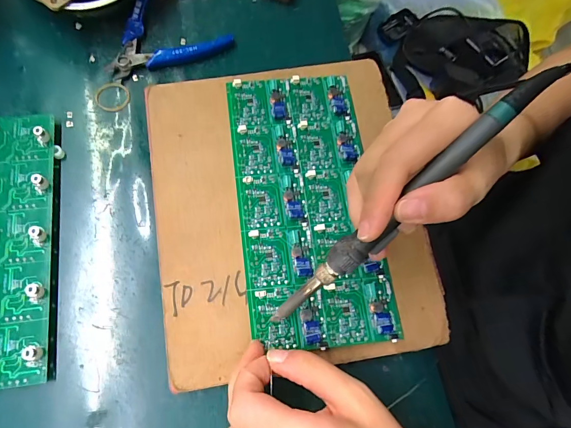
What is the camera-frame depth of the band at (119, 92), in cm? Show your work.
Edges: (94, 97), (130, 97)
True size parallel to the image plane ≈ 3.4 cm
Apparent size = 130 - 94 = 36 px
Focal length ≈ 350 px
Distance from the camera = focal length × true size / apparent size = 350 × 3.4 / 36 = 33.1 cm
